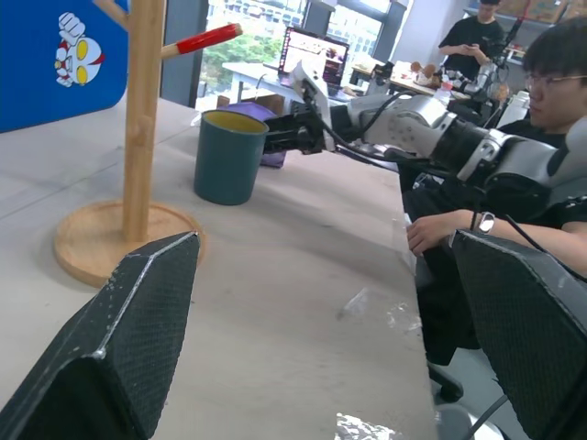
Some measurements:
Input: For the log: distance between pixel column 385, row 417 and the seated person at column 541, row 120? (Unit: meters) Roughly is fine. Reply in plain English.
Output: The direct distance between pixel column 385, row 417 and the seated person at column 541, row 120 works out to 0.94 m.
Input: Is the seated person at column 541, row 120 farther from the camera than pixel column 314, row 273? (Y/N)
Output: Y.
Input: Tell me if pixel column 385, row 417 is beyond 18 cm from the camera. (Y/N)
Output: Y.
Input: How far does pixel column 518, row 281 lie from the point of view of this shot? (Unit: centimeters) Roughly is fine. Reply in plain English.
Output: Along the camera's viewing axis, pixel column 518, row 281 is 7 cm out.
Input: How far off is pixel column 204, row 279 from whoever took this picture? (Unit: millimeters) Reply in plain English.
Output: Relative to the camera, pixel column 204, row 279 sits at a depth of 295 mm.
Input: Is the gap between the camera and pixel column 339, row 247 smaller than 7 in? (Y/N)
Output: N.
